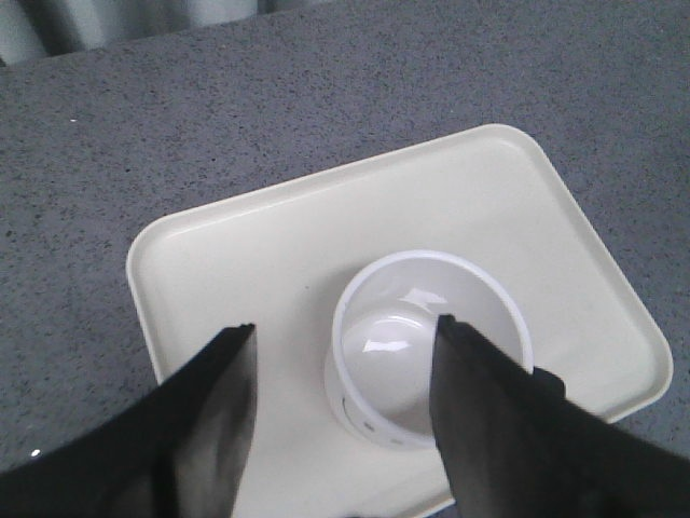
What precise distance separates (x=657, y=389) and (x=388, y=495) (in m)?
0.182

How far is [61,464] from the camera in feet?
0.217

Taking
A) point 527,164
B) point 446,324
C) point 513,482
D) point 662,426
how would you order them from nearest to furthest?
1. point 513,482
2. point 446,324
3. point 662,426
4. point 527,164

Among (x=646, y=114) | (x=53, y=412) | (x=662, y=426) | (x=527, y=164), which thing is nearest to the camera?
(x=53, y=412)

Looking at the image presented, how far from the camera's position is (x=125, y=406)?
29.7 centimetres

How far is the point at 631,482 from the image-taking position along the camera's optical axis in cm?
6.1

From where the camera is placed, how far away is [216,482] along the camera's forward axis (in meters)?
0.088

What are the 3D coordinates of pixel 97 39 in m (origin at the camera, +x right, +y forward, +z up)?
(-0.192, 0.411, 0.151)

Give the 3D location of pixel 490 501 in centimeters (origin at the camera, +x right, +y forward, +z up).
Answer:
(2.4, 8.8, -4.4)

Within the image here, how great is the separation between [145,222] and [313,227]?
0.359 ft

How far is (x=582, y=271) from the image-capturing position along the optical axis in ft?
1.223

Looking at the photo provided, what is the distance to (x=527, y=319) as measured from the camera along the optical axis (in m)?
0.352

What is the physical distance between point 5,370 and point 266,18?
316mm

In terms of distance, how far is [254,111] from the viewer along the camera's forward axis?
1.301ft

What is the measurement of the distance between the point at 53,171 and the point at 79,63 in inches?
3.69

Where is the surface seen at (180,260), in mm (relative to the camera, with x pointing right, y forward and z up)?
(-105, 336, -16)

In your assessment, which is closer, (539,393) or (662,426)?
(539,393)

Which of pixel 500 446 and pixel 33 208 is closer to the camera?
pixel 500 446

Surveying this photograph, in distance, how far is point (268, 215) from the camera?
35.8cm

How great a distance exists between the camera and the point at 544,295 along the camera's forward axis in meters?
0.361

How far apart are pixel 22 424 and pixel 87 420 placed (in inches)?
1.32

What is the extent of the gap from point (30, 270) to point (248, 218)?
0.133 m

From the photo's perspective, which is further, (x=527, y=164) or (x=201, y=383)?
(x=527, y=164)
